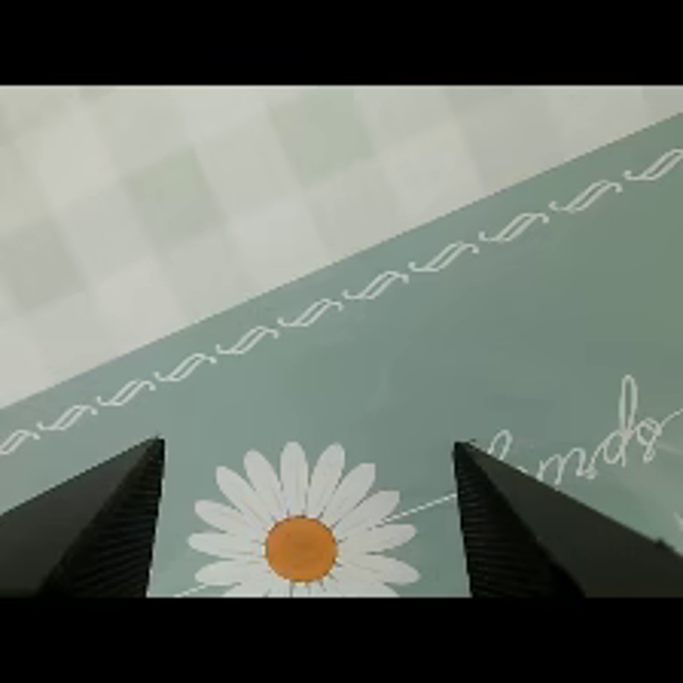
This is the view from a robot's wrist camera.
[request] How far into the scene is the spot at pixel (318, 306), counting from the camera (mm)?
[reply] Roughly 363 millimetres.
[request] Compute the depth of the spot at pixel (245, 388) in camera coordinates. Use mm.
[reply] Roughly 374 millimetres.
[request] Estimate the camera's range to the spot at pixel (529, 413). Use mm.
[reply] Roughly 366 millimetres.
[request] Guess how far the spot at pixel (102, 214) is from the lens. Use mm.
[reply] Roughly 362 millimetres.
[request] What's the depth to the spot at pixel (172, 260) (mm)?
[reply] Roughly 364 millimetres.
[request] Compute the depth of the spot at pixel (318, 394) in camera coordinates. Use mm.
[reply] Roughly 372 millimetres.
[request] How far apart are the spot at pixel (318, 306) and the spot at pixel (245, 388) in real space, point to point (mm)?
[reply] Roughly 57 millimetres.
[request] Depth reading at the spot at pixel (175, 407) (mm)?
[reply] Roughly 379 millimetres.
